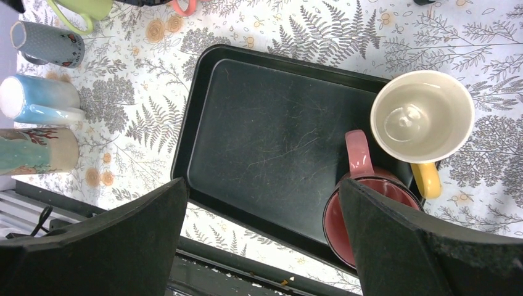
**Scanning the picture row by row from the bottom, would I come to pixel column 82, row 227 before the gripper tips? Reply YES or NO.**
YES.

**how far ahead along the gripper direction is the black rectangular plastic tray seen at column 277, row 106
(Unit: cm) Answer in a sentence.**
The gripper's remaining advance to be level with the black rectangular plastic tray seen at column 277, row 106 is 21.1 centimetres.

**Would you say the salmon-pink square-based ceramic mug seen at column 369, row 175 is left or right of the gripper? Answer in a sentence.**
Horizontally, the salmon-pink square-based ceramic mug seen at column 369, row 175 is offset from the gripper to the right.

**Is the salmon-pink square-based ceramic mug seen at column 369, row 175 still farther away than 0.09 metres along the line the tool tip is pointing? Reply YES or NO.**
NO

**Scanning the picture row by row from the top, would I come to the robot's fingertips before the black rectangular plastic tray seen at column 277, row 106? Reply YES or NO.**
NO.

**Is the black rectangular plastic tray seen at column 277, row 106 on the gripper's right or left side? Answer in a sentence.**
Aligning the TCP with the black rectangular plastic tray seen at column 277, row 106 requires a shift to the right.

